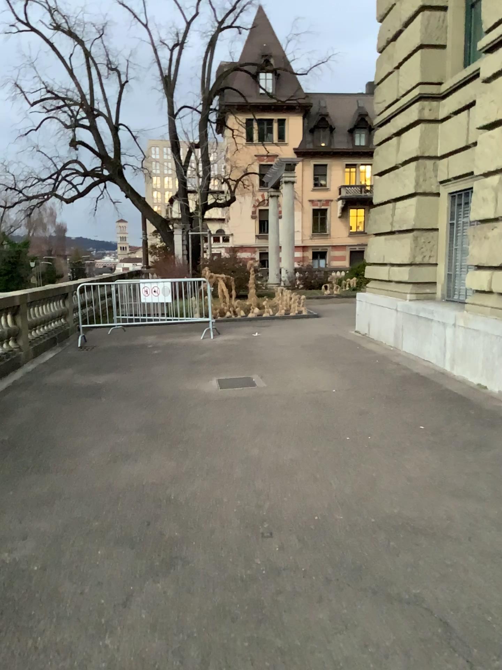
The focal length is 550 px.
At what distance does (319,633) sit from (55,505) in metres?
1.91

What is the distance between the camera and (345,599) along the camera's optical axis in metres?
2.38

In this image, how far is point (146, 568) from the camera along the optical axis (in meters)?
2.68

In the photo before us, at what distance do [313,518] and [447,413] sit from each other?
2.23 metres

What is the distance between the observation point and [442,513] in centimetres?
310

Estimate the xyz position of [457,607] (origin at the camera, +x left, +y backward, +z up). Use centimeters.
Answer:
(-86, -230, -116)

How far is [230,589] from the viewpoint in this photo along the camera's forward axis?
2.49m

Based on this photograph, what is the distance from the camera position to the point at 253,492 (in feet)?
11.4

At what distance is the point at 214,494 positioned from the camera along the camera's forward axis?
345cm

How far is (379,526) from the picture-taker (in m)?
2.99

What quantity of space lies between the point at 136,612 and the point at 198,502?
1.03m

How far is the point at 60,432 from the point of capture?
4.82 m

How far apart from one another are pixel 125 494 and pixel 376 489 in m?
1.57

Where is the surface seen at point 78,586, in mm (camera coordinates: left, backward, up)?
(790, -2549, -1190)

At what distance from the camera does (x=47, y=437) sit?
470cm

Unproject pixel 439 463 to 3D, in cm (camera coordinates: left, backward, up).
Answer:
(-130, -379, -93)
